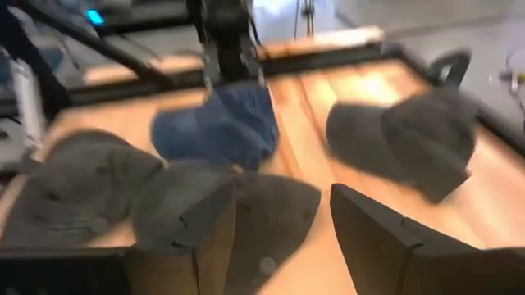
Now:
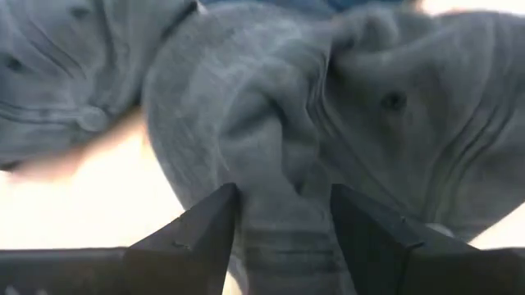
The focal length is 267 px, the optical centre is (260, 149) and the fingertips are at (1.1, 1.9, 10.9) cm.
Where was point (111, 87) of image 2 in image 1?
[114, 207]
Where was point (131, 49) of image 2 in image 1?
[128, 187]
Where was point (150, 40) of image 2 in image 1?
[138, 183]
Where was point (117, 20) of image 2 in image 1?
[122, 173]
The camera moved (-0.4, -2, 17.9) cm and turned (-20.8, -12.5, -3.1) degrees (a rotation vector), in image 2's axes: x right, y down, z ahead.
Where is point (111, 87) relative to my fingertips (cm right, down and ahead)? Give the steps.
Match in image 1: (114, 207)
Lens distortion: small
Without the rotation = (114, 207) rotated by (20.8, 12.5, 3.1) degrees = (184, 102)
Shift in x = 184 - 111 = 73 px
Pixels from centre = 184 - 260 = -76 px
Depth = (focal length * move right - pixels from centre * move ahead) / shift = (267 * (-0.4) - (-76) * 17.9) / 73 = (-106.8 - (-1360.4)) / 73 = 1253.6 / 73 = 17.2 cm
Right of the camera = (x - centre x) * depth / focal length = (111 - 260) * 17.2 / 267 = -9.6 cm
Down from the camera = (y - centre y) * depth / focal length = (87 - 149) * 17.2 / 267 = -4.0 cm
Offset = (right, down, depth) - fingertips = (-9.6, -4.0, 17.2) - (1.1, 1.9, 10.9) = (-10.7, -5.9, 6.3) cm
Would closing now pinch that exact spot? no
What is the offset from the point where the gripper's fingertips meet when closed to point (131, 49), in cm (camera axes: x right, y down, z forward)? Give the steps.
Match in image 1: (128, 187)
Lens distortion: small
Without the rotation = (128, 187) rotated by (20.8, 12.5, 3.1) degrees = (194, 84)
Shift in x = 194 - 131 = 63 px
Pixels from centre = 194 - 260 = -66 px
Depth = (focal length * move right - pixels from centre * move ahead) / shift = (267 * (-0.4) - (-66) * 17.9) / 63 = (-106.8 - (-1181.4)) / 63 = 1074.6 / 63 = 17.1 cm
Right of the camera = (x - centre x) * depth / focal length = (131 - 260) * 17.1 / 267 = -8.3 cm
Down from the camera = (y - centre y) * depth / focal length = (49 - 149) * 17.1 / 267 = -6.4 cm
Offset = (right, down, depth) - fingertips = (-8.3, -6.4, 17.1) - (1.1, 1.9, 10.9) = (-9.4, -8.3, 6.2) cm
Would closing now pinch that exact spot? no
